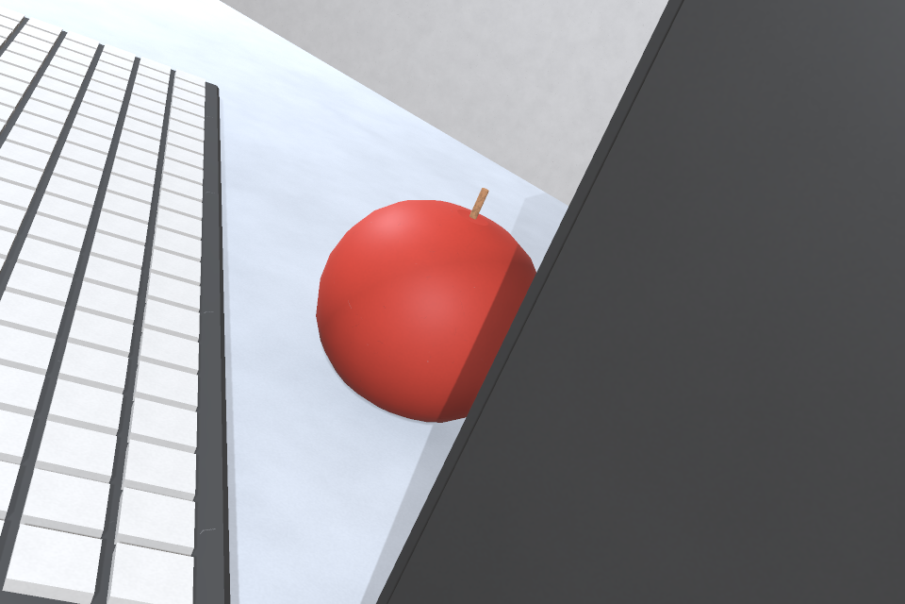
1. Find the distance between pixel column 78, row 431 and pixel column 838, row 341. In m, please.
Somewhere around 0.174 m.
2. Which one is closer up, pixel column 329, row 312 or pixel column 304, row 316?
Pixel column 329, row 312 is nearer.
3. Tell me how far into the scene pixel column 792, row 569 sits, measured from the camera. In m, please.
Maybe 0.144 m.
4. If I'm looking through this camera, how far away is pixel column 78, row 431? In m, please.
It's roughly 0.239 m from the lens.
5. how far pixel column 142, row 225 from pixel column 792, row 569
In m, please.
Just about 0.272 m.
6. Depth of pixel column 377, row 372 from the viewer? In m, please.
Pixel column 377, row 372 sits about 0.317 m away.
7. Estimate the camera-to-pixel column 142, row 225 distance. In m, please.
Close to 0.358 m.
